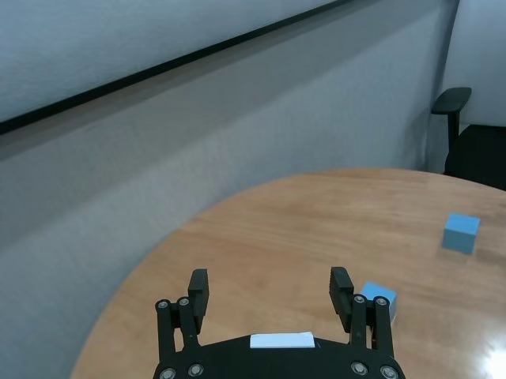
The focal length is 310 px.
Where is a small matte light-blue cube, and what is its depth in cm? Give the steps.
Location: (461, 229)
Endpoints: (456, 250), (465, 215)
Apparent span = sqrt((465 - 456)**2 + (250 - 215)**2) = 36 px
Actual span ~ 4.2 cm
Depth = focal length * actual span / apparent span = 310 * 4.2 / 36 = 36.2 cm
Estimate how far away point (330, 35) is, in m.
0.68
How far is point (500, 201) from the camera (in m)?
0.40
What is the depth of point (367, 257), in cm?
38.0
